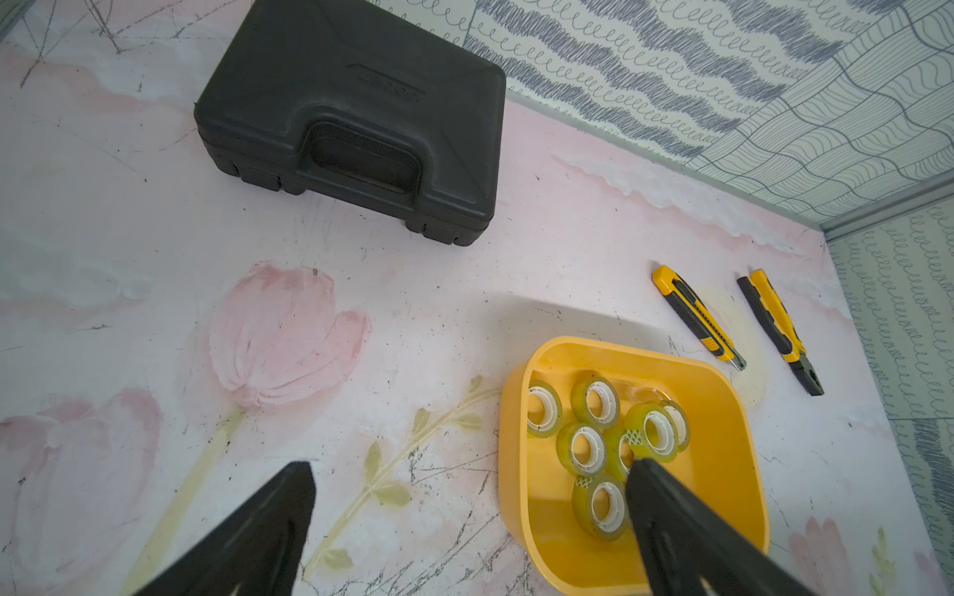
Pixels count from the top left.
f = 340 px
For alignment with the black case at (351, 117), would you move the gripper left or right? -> left
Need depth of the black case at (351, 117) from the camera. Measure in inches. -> 10.6
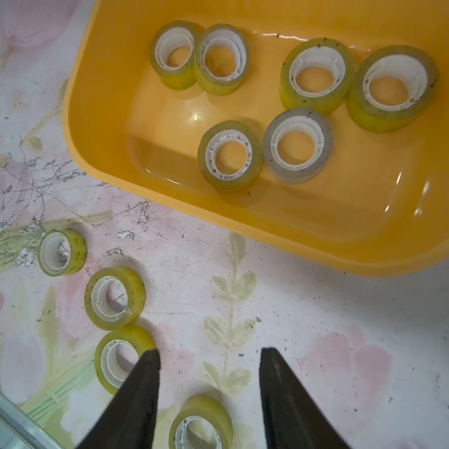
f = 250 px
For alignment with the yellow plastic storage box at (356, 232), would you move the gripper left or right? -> right
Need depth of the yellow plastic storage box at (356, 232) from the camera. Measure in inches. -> 7.0
